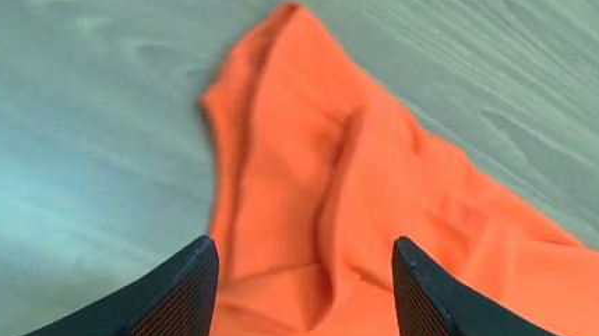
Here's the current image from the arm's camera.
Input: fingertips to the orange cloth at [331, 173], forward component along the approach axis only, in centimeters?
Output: Looks like 11.0 cm.
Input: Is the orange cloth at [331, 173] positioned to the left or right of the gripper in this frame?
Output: That's right.
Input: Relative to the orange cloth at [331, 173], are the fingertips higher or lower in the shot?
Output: In the shot, the fingertips appear lower than the orange cloth at [331, 173].
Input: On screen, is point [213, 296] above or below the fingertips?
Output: In the photo, point [213, 296] is below the fingertips.
